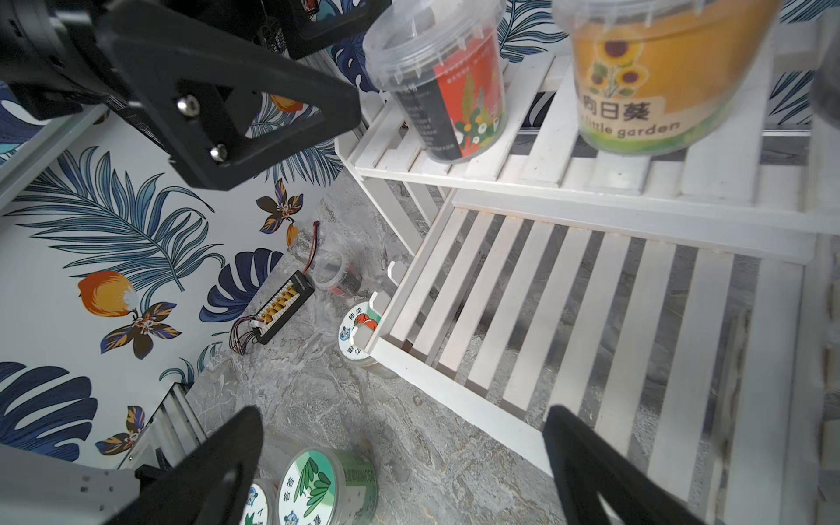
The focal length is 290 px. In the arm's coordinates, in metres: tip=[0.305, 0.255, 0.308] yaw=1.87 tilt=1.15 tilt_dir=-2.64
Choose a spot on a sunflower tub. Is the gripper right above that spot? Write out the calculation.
Sunflower tub: pixel (663, 57)
Going straight down, the gripper lands at: (524, 474)
Offset right in the picture ≈ 0.102 m
Offset up in the picture ≈ 0.087 m
Picture right, in the arm's axes = (cos(yaw), sin(yaw)) = (cos(1.87), sin(1.87)) = (-0.295, 0.956)
Picture up, in the arm's axes = (-sin(yaw), cos(yaw)) = (-0.956, -0.295)
Move = offset right × picture right + offset up × picture up = 0.102 × (-0.295, 0.956) + 0.087 × (-0.956, -0.295) = (-0.113, 0.072) m
Target = tip + move = (0.305, 0.255) + (-0.113, 0.072) = (0.192, 0.327) m
Length of the move = √((-0.113)² + 0.072²) = 0.134 m
Lined up (within 0.02 m)? 0.134 ≥ 0.02, so no
